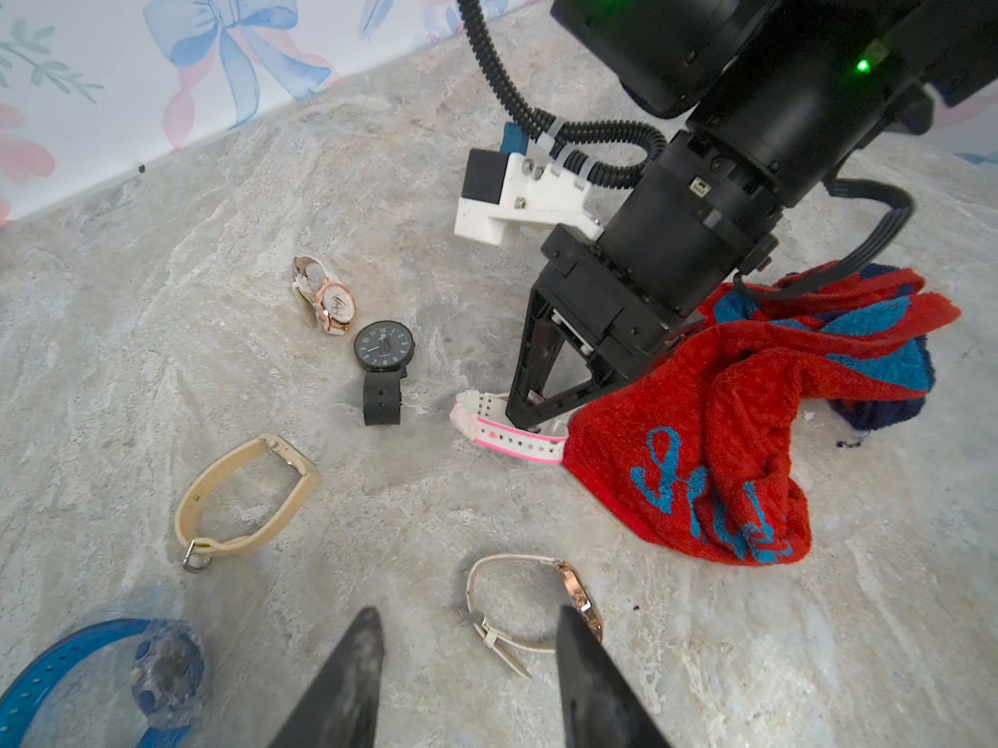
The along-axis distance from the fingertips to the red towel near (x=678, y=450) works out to 15.2 cm.
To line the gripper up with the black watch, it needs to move 5.7 cm to the left.
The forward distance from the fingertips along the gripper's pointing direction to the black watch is 21.1 cm.
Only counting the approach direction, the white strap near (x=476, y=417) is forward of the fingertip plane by 16.0 cm.
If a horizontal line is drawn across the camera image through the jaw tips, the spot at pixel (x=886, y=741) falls below it.
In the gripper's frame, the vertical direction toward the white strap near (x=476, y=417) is down.
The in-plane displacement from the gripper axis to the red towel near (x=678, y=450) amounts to 12.3 cm to the right and 6.7 cm down.
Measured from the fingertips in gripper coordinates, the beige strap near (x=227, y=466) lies 13.7 cm to the left, 6.8 cm down and 13.8 cm forward.
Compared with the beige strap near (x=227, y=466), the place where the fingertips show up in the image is lower.
